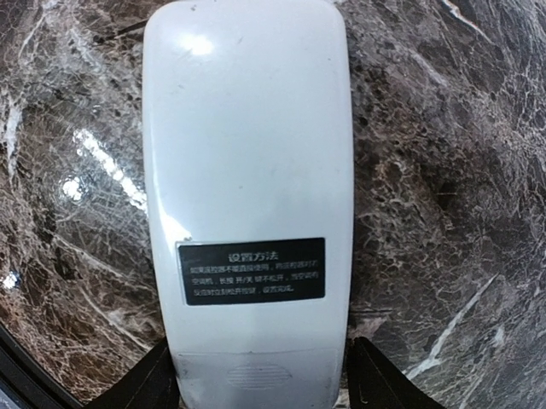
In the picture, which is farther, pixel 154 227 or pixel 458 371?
pixel 458 371

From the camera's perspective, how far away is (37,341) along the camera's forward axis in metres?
0.095

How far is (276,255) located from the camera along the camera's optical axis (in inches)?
2.81

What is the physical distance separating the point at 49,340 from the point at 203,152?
0.110 meters

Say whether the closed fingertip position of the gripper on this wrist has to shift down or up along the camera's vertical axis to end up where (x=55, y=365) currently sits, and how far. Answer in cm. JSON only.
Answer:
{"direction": "down", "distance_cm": 2.2}

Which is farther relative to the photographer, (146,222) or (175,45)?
(146,222)

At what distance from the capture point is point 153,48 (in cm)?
6.3

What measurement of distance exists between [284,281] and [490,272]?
92 millimetres

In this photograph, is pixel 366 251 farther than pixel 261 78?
Yes

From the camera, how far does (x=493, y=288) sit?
9.6 centimetres

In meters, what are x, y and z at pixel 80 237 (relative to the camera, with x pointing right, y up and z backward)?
(-0.064, -0.011, -0.088)

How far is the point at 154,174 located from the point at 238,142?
0.022m

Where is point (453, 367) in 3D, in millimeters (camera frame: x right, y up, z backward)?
(88, -75, -102)

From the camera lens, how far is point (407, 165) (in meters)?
0.087

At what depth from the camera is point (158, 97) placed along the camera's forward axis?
65 millimetres

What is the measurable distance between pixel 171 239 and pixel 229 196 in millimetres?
18

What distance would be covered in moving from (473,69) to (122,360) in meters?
0.176

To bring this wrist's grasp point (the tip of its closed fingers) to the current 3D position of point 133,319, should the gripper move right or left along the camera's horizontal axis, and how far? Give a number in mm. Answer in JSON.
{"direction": "left", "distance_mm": 48}

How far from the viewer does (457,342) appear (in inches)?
3.90

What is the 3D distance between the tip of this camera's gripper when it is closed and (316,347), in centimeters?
2.5

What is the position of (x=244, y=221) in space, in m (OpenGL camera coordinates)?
(-0.005, -0.004, -0.070)

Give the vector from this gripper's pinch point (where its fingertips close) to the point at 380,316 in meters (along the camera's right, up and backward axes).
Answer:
(0.042, 0.012, -0.001)

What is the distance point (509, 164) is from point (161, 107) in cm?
12.5

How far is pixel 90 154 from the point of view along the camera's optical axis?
83 millimetres

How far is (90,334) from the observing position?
0.308ft
